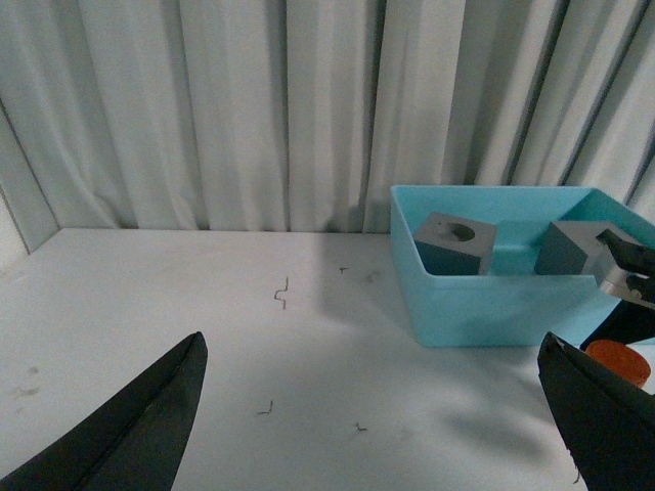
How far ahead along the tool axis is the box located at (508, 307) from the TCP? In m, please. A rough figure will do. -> Roughly 0.26 meters.
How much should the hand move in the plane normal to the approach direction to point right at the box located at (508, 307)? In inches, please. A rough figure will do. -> Right 7 inches, down 8 inches.
